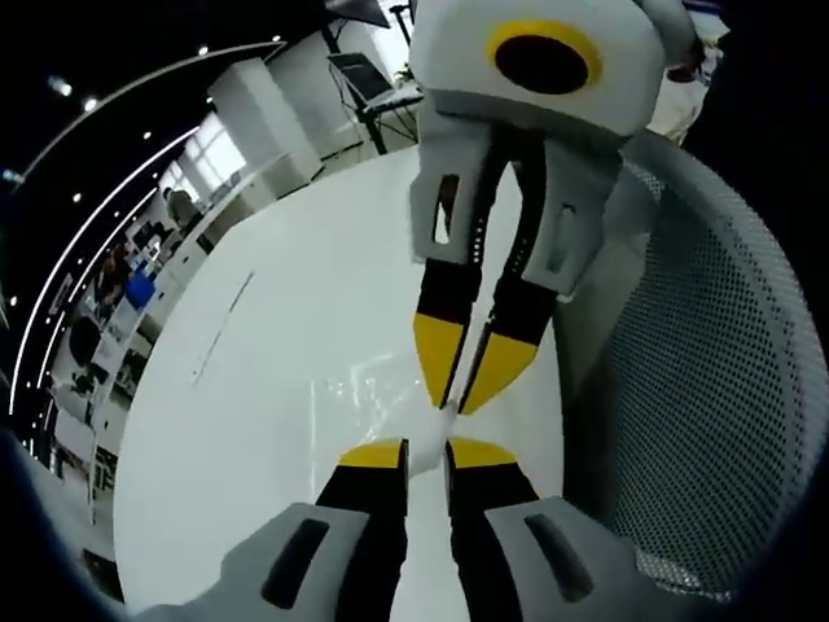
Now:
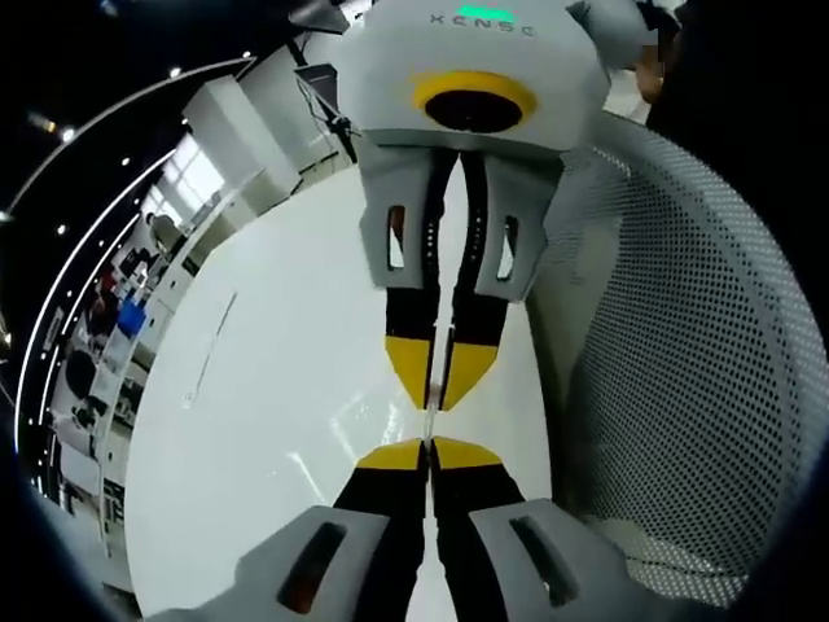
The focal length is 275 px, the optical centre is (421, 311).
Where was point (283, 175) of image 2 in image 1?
[305, 161]
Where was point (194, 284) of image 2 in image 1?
[208, 261]
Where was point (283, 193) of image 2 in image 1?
[303, 179]
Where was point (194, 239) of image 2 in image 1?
[211, 216]
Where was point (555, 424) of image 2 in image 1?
[571, 430]
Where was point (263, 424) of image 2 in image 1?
[270, 406]
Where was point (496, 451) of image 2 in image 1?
[512, 450]
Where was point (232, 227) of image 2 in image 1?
[250, 208]
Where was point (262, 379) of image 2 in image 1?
[273, 360]
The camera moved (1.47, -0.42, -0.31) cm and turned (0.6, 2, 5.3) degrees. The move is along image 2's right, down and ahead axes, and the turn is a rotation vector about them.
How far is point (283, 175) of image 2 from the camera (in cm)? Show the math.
In image 1: (305, 161)
Lens distortion: too large to triangulate
Depth by eye ≈ 388.5 cm
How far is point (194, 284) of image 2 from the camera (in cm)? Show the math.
In image 1: (208, 261)
Lens distortion: too large to triangulate
Depth by eye ≈ 85.1 cm
